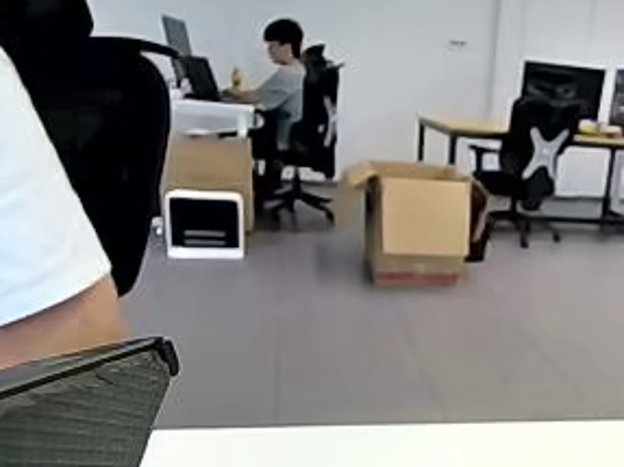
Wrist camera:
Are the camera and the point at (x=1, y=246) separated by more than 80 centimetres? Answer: No
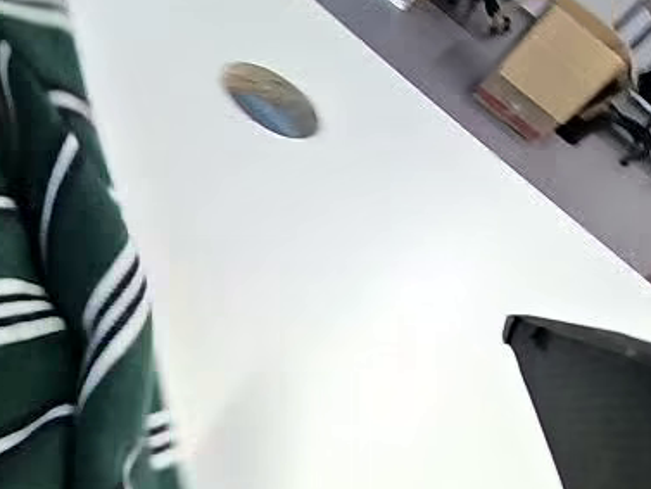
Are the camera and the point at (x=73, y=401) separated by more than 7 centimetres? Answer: Yes
